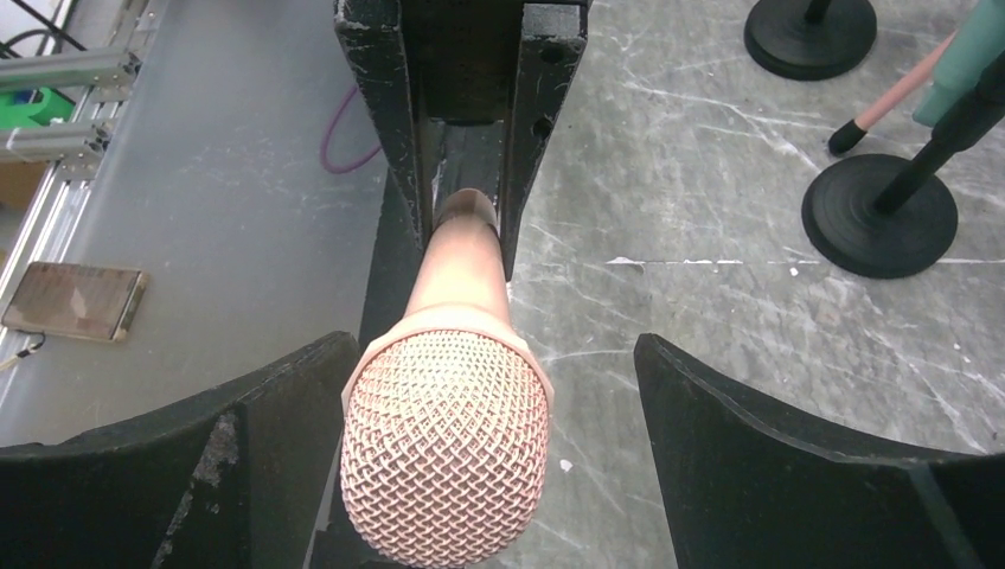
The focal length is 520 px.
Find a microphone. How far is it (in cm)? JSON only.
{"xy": [448, 394], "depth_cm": 9.9}
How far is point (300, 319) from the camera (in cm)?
48.8
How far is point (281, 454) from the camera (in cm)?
10.4
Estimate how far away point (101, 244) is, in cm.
57.5
